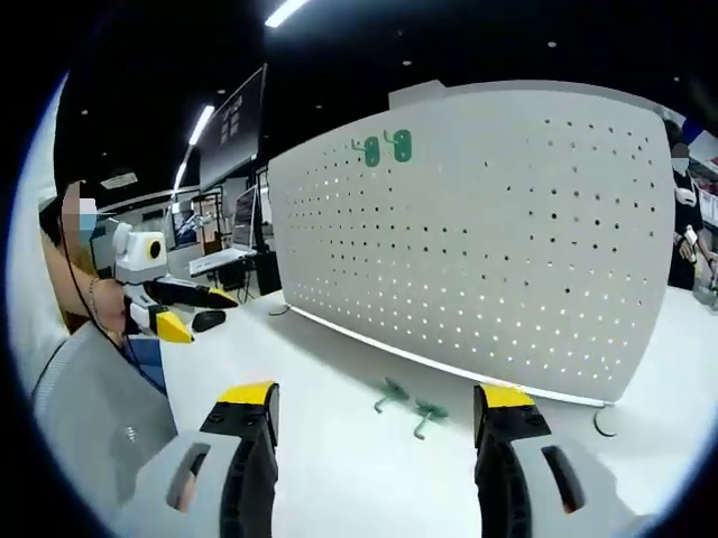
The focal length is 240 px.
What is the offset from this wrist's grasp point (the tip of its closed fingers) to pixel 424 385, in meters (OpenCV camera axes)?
(0.061, 0.097, 0.172)

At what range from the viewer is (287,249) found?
51.2 cm

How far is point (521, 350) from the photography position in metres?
0.244

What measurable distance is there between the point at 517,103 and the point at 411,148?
0.148m

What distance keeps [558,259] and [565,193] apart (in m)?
0.071

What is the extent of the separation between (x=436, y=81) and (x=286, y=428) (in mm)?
3311

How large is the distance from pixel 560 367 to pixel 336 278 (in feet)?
1.262

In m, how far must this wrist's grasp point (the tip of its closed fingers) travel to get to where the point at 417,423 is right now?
0.166

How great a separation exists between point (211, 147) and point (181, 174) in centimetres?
459.3

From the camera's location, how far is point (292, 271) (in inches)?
20.58

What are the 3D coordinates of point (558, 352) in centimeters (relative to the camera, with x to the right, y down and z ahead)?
(22.4, 9.3, 21.1)

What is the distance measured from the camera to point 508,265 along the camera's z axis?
0.234 metres

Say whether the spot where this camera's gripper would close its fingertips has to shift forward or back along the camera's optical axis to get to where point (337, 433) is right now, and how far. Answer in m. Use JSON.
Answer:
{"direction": "forward", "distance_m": 0.100}

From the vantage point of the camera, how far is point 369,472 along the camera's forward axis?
175mm

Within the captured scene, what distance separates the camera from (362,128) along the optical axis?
0.301m

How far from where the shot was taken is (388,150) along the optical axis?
11.32 inches

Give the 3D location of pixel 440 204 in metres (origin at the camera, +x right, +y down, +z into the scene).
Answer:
(0.081, -0.085, 0.267)

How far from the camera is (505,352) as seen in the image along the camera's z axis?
10.17 inches

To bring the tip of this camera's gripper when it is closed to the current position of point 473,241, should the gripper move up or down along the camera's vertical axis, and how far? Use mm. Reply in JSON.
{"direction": "up", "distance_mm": 94}

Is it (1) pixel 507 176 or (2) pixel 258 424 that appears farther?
(1) pixel 507 176

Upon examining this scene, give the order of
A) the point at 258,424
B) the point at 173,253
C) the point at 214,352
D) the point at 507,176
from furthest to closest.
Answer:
the point at 173,253, the point at 214,352, the point at 507,176, the point at 258,424

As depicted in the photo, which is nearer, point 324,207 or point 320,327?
point 324,207

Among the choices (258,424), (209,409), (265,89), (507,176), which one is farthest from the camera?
(265,89)

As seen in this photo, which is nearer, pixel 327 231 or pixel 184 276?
pixel 327 231

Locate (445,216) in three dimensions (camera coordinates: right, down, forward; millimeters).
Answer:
(87, -70, 267)

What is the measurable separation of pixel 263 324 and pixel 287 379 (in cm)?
21.9

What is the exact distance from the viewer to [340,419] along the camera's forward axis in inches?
9.78
